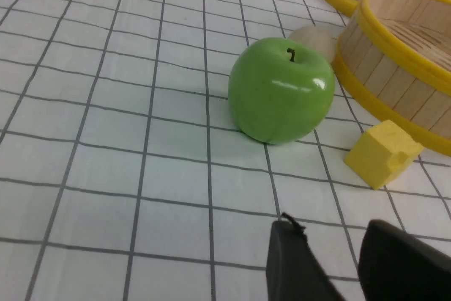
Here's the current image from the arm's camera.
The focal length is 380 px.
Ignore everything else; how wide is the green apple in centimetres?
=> 7.7
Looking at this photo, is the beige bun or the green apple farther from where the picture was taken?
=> beige bun
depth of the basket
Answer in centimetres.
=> 34.8
